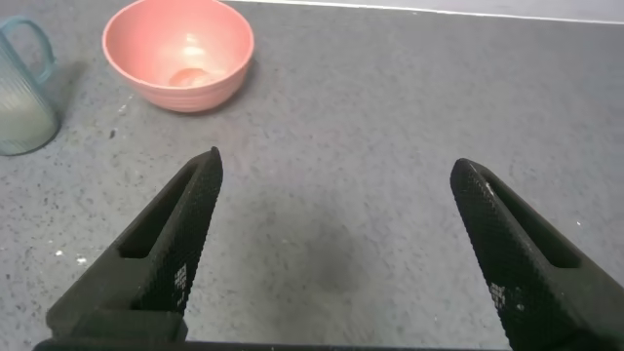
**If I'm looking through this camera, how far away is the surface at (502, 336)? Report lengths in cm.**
29.3 centimeters

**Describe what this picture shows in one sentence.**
A pink bowl and a pale blue cup with a handle sit on a speckled grey surface, with two black gripper fingers reaching in from the bottom corners.

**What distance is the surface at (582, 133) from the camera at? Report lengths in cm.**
45.6 centimeters

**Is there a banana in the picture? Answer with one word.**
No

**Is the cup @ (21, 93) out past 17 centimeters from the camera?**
yes

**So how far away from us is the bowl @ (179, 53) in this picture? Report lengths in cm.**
39.0 centimeters

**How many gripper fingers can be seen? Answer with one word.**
Two

